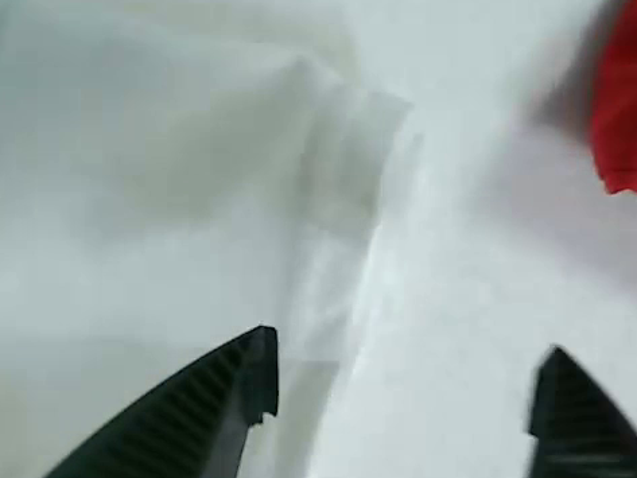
the white shirt at (109, 208) z distance from camera (centimetres): 17.7
the surface at (163, 15) depth from viewpoint (centimetres): 16.9
distance from the surface at (438, 331) to the white shirt at (109, 208) (centimetres): 10.6
distance camera to the surface at (128, 67) (centimetres): 17.1
the surface at (86, 255) distance from lens (centimetres): 18.0
